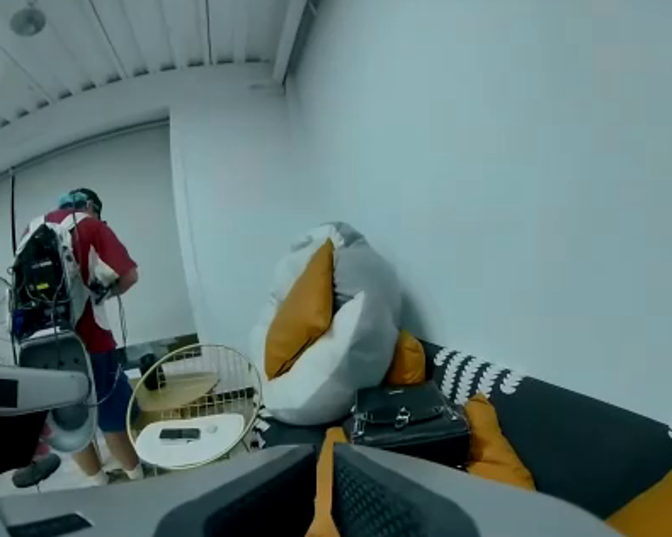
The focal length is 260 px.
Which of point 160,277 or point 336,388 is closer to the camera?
point 336,388

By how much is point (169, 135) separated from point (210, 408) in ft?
6.801

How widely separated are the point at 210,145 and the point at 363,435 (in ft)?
6.794

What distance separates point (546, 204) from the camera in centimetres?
47.4

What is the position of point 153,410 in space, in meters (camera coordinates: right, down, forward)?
(-0.833, 0.618, 0.892)

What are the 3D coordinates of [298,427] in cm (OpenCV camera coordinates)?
(-13.2, 56.5, 80.0)

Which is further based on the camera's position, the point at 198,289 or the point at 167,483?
the point at 198,289

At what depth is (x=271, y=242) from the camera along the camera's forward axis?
6.147ft

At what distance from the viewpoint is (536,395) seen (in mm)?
456

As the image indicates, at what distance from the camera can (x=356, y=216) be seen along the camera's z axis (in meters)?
1.297

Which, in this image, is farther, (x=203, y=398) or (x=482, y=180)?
(x=203, y=398)

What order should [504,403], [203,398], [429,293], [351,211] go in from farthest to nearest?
[351,211] → [203,398] → [429,293] → [504,403]

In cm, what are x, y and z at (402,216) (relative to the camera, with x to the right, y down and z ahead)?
(24.8, -19.8, 96.3)

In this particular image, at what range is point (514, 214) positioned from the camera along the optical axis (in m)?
0.551

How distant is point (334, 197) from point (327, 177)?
156 millimetres

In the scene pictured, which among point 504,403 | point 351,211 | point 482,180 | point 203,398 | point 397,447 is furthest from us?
point 351,211

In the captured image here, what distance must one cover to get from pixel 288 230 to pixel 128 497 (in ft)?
6.353

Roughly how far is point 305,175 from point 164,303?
57.30 inches

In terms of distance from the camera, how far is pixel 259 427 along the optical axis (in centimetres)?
86.2

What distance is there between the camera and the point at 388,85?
36.26 inches

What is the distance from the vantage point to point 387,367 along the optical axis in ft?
2.400

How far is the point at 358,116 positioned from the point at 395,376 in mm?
1133

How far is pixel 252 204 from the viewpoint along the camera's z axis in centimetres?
183.9
